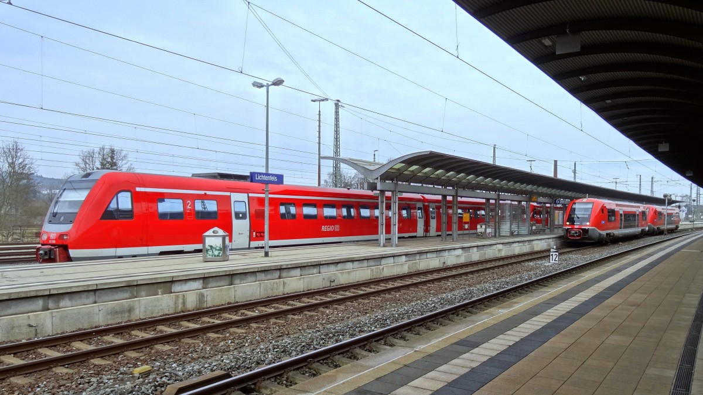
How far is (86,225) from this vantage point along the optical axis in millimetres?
13211

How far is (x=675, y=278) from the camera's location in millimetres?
13812

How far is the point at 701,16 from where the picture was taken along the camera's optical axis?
22.0ft

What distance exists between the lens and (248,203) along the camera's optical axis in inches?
717

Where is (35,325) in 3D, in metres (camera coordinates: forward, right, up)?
(8.03, -5.51, -2.23)

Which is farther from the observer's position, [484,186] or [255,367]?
[484,186]

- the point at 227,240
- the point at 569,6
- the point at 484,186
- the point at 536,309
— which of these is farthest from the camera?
the point at 484,186

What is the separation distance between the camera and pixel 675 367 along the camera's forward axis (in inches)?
218

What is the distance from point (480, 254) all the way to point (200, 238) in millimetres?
13464

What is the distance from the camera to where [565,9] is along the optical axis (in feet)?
23.8

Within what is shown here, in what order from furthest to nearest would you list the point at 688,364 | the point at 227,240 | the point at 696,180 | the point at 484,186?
the point at 696,180, the point at 484,186, the point at 227,240, the point at 688,364

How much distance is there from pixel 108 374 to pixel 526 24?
8.39 metres

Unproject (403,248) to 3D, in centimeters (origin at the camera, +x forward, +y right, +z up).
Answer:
(1920, 218, -214)

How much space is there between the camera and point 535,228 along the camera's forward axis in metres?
37.9

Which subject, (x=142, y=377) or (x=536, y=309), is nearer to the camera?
(x=142, y=377)

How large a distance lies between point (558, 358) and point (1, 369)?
7.12 m

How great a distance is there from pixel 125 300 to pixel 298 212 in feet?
36.9

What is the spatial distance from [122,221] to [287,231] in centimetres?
720

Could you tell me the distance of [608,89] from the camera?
36.3 feet

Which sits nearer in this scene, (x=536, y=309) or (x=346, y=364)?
(x=346, y=364)

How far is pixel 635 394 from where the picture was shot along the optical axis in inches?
184

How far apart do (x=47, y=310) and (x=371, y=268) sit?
9671 millimetres

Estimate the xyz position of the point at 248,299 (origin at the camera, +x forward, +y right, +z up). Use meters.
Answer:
(11.84, -2.66, -2.61)
